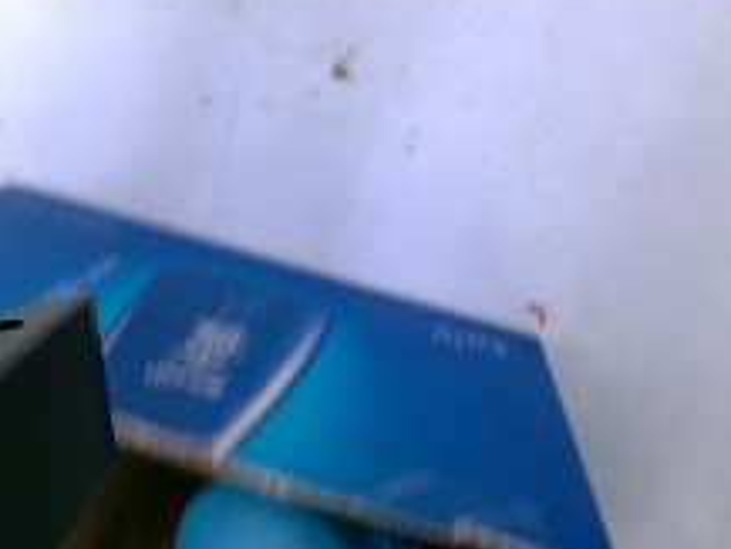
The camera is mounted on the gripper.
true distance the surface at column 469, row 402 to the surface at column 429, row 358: 0.030 m.
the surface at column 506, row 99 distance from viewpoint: 0.297 m.
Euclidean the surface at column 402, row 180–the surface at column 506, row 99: 0.053 m.
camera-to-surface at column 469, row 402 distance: 0.243 m.
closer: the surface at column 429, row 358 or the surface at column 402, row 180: The surface at column 429, row 358.
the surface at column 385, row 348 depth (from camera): 0.266 m.
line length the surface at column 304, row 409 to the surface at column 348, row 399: 0.018 m.
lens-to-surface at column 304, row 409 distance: 0.213 m.
